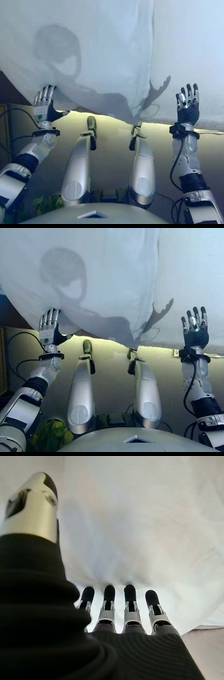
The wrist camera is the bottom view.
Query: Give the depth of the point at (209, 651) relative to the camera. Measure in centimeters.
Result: 45.9 centimeters.
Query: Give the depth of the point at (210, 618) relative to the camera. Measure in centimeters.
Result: 39.3 centimeters.
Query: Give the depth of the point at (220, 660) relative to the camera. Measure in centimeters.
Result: 45.0 centimeters.
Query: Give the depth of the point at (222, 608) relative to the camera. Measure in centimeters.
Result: 34.1 centimeters.
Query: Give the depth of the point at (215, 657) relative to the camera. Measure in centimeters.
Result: 45.5 centimeters.
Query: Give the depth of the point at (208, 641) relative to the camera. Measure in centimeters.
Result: 45.6 centimeters.
